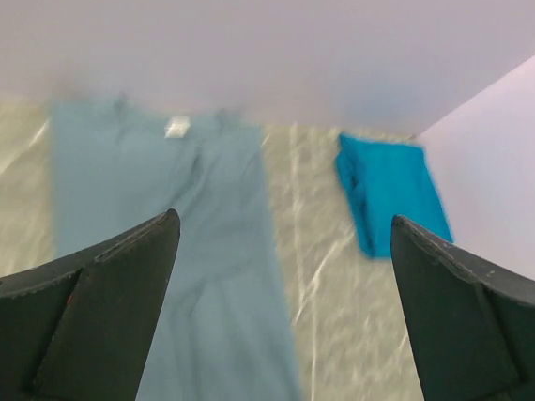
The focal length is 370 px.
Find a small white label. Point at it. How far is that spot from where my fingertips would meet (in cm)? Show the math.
Where the fingertips would meet: pixel (283, 221), depth ~ 14.9 cm
Small white label: pixel (177, 128), depth ~ 52.9 cm
Forward = object depth - fingertip depth = 52.9 - 14.9 = 38.0 cm
Right of the fingertips ~ -16.7 cm
Down from the fingertips ~ -9.0 cm
Straight-line distance = sqrt(forward**2 + right**2 + down**2) = sqrt(38.0**2 + (-16.7)**2 + (-9.0)**2) = 42.5 cm
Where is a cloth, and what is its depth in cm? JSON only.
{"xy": [386, 180], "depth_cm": 66.7}
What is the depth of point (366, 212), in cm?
61.8
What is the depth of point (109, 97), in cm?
47.3
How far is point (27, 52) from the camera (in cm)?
37.8
